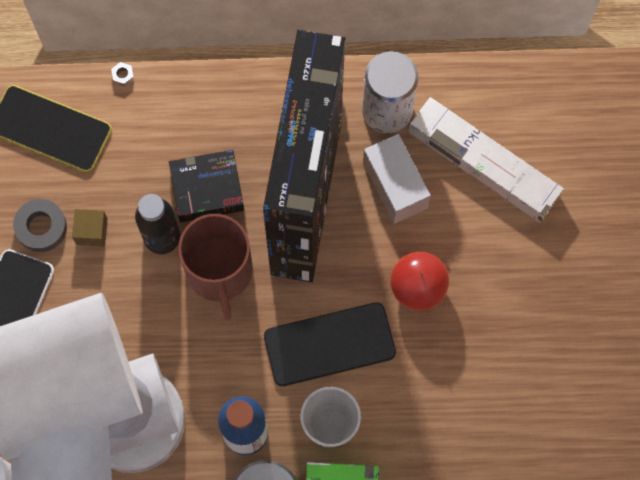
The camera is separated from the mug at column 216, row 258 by 1.94 m.
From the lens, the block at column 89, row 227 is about 1.91 m away.
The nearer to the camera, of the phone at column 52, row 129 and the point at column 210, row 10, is the phone at column 52, row 129.
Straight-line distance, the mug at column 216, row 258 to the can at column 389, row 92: 0.30 m.
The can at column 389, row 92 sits 1.87 m from the camera.
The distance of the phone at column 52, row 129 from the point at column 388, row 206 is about 0.44 m.
